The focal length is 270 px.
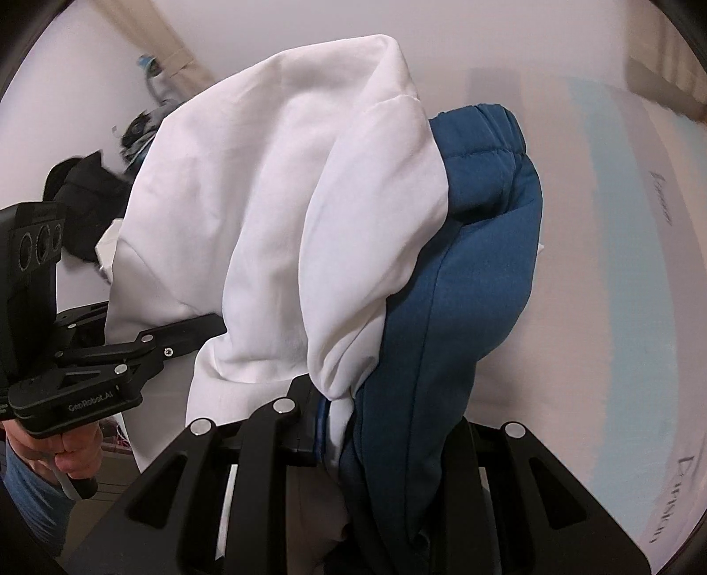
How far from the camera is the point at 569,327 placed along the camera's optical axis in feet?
0.646

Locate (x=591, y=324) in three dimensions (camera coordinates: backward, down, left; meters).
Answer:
(-0.191, 0.035, -0.227)

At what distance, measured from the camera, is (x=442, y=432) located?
7.2 cm

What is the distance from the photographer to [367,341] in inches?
3.22

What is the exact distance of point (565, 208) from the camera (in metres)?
0.254

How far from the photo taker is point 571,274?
219 millimetres

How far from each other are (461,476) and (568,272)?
0.261 m

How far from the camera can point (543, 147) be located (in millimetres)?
305

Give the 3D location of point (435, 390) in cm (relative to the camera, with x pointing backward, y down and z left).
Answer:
(-7.5, 3.0, -2.4)

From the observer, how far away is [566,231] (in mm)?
242

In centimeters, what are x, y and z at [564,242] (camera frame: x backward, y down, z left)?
(-23.7, -5.1, -23.0)

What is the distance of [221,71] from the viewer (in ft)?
2.584

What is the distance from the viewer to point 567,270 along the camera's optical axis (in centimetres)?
22.2
